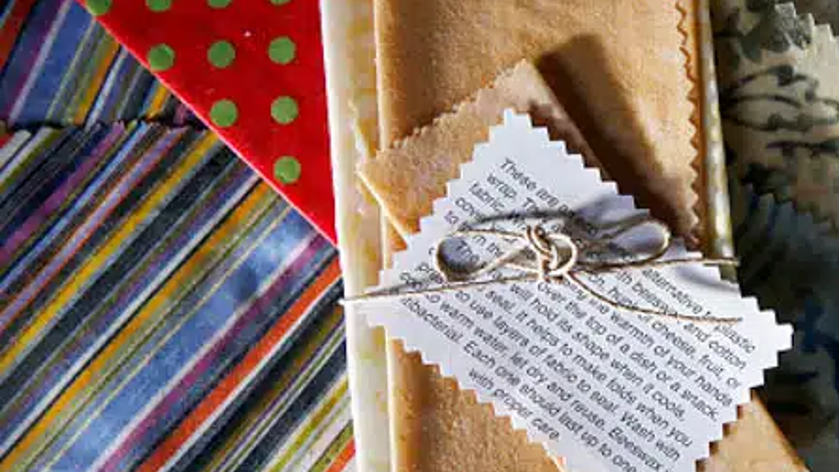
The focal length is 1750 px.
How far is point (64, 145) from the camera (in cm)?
42.4
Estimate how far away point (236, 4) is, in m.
0.413
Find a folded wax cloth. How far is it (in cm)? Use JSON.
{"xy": [623, 130], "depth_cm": 37.8}
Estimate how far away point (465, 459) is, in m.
0.372
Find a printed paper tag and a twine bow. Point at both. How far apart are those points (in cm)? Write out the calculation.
Printed paper tag: pixel (574, 333), depth: about 36.8 cm
Twine bow: pixel (555, 264), depth: about 36.1 cm
Offset across the image: about 1.5 cm
Depth offset = 36.8 - 36.1 = 0.7 cm
Distance = sqrt(offset across the image^2 + depth offset^2) = sqrt(1.5^2 + 0.7^2) = 1.7 cm
